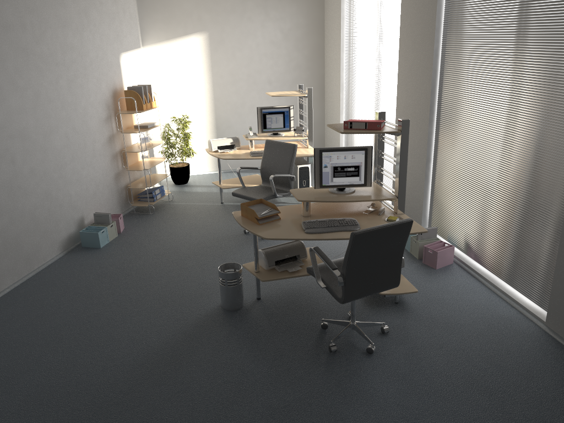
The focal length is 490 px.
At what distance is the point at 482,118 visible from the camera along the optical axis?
14.7ft

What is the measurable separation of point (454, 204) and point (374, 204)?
1167 mm

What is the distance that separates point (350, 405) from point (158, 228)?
3775 millimetres

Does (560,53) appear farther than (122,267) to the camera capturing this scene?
No

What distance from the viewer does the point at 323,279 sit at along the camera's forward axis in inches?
143

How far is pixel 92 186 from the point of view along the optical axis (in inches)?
237

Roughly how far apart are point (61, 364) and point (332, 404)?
6.67 feet

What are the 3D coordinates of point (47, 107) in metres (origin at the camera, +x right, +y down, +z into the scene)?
(-2.49, -1.10, 5.17)

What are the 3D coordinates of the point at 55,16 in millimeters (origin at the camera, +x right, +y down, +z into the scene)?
(-2422, -2091, 5232)

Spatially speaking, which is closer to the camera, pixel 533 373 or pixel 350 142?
pixel 533 373

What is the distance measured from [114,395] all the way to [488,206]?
353 cm

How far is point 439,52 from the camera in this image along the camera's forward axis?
198 inches

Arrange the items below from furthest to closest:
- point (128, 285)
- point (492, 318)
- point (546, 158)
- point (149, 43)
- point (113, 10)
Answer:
point (149, 43) → point (113, 10) → point (128, 285) → point (492, 318) → point (546, 158)

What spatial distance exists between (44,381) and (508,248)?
3888 mm

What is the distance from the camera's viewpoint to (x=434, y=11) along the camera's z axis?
492 cm

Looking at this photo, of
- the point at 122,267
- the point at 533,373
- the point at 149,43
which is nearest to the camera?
the point at 533,373

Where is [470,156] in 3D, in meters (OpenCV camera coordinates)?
(1.82, -0.53, 4.71)

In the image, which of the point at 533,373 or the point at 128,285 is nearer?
the point at 533,373

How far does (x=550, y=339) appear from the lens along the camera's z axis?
148 inches

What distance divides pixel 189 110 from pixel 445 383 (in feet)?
20.4

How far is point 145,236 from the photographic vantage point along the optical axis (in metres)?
5.94

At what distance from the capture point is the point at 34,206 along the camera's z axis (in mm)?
5063

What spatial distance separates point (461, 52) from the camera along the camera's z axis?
468cm
